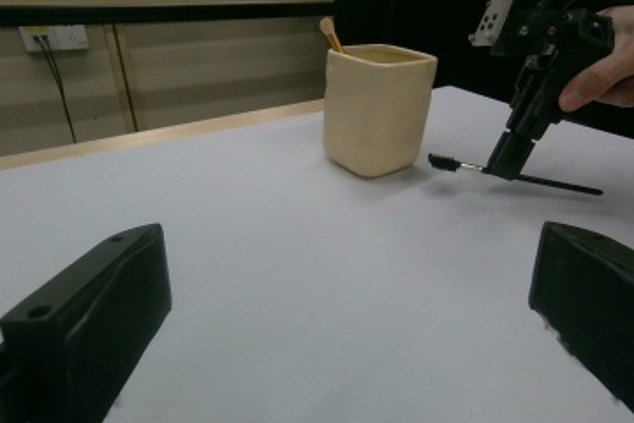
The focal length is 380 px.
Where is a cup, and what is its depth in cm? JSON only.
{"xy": [379, 110], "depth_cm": 33.3}
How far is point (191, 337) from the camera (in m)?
0.212
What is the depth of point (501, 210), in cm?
33.9
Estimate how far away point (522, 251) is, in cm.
28.9
